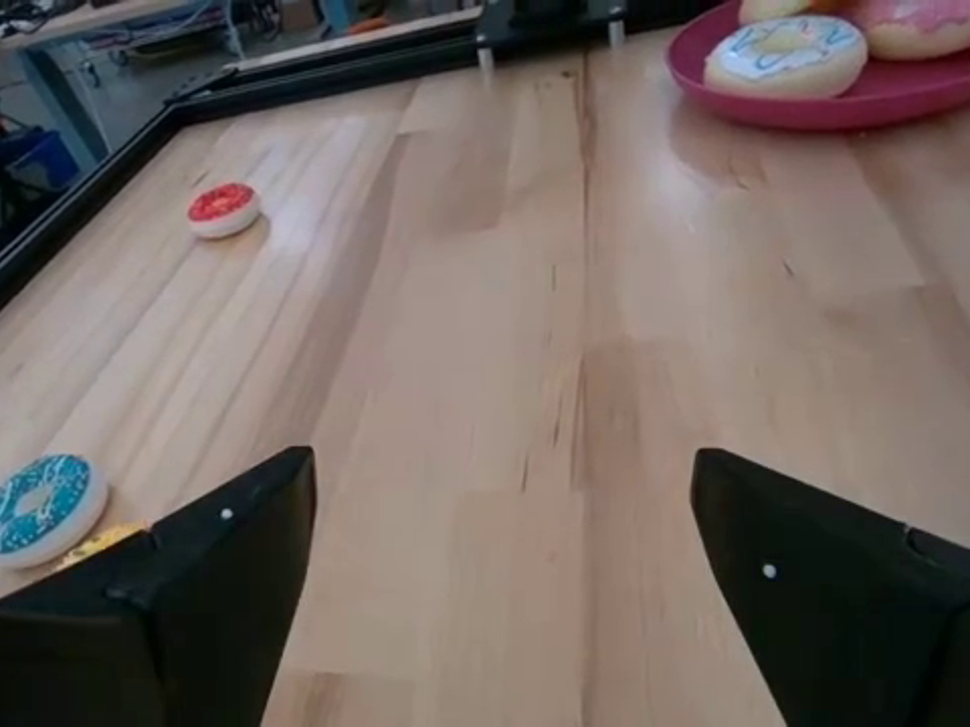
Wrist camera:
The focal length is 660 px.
To have a horizontal scan of the image reach the blue-iced donut at (43, 507) only after the sprinkled donut at (793, 57), should it begin at the left or right edge? Answer in JSON. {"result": "right"}
If you trim the photo inward from its right edge, which gets cut off first, the sprinkled donut at (793, 57) or the blue-iced donut at (43, 507)? Answer in JSON. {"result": "the sprinkled donut"}
Scanning the photo bottom row first and moving up, which gets encountered earlier, the sprinkled donut at (793, 57) or the blue-iced donut at (43, 507)? Answer in JSON. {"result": "the blue-iced donut"}
